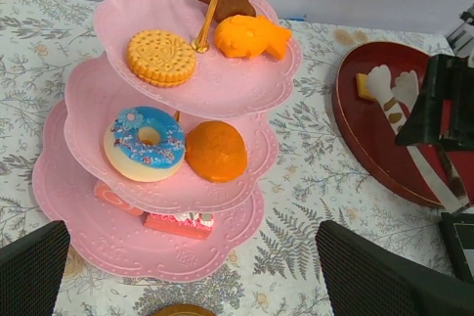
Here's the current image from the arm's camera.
the orange fish maximum length: 6.0 cm
the blue-iced doughnut @ (145, 142) distance from the orange bun @ (216, 150): 6.4 cm
the orange fish @ (253, 35) distance from the round biscuit @ (161, 57): 7.6 cm
